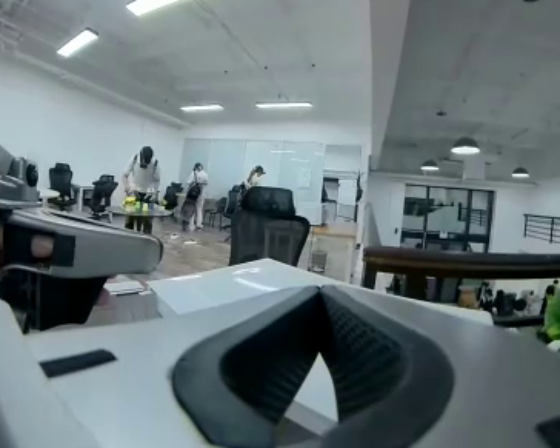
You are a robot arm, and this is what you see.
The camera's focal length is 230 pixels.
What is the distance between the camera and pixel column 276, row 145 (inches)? ~200.3 in
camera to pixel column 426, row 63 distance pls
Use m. ~2.529 m
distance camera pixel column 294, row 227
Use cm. ~142.6 cm
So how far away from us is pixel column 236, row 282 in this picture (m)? ~0.400 m
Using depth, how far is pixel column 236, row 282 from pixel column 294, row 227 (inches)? ~41.0 in
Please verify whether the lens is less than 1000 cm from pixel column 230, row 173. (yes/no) yes
